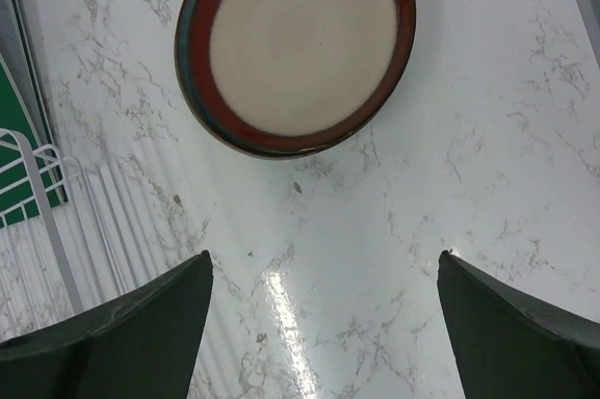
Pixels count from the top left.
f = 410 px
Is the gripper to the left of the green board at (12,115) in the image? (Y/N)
N
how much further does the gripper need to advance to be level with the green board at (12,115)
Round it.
~27 centimeters
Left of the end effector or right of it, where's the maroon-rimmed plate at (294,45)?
left
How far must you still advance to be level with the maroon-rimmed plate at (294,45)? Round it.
~25 centimeters
